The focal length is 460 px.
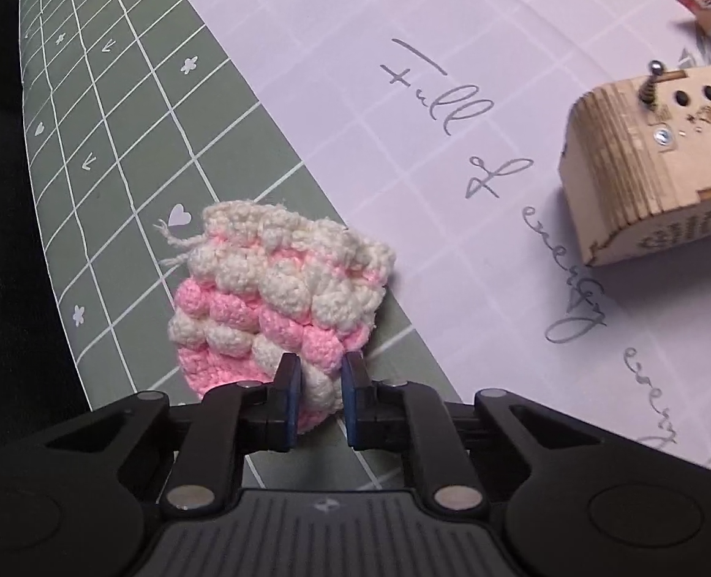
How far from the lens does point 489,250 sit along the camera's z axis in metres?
0.181

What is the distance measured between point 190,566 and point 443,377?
145mm

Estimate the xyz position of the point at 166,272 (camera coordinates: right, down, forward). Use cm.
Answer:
(-10.2, -0.8, 23.2)

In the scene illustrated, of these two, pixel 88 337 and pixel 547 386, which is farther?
pixel 88 337

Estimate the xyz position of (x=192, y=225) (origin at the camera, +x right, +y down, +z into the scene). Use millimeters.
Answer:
(-86, -33, 231)

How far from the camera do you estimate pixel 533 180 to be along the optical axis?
17.8 centimetres

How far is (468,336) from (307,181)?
4.05 inches

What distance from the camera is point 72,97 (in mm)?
295

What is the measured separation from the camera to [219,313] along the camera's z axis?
0.521 feet

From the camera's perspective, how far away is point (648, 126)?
0.322 feet

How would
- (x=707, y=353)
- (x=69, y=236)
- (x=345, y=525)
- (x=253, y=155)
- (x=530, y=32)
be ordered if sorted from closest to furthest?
(x=345, y=525)
(x=707, y=353)
(x=530, y=32)
(x=253, y=155)
(x=69, y=236)

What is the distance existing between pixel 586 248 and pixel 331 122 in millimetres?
133

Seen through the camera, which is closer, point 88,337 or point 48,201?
point 88,337

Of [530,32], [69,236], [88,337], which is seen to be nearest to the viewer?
[530,32]

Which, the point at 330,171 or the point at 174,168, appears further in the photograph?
the point at 174,168

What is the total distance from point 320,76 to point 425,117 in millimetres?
63

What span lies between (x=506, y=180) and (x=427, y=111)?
0.050m

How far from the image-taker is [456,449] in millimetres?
76

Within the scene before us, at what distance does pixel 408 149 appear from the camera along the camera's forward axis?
0.650 feet

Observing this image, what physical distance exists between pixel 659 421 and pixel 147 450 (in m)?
0.178

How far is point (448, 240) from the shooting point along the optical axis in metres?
0.187

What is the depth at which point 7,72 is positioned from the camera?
34.4cm

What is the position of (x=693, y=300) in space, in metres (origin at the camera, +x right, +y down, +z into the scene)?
(0.138, 0.008, 0.149)
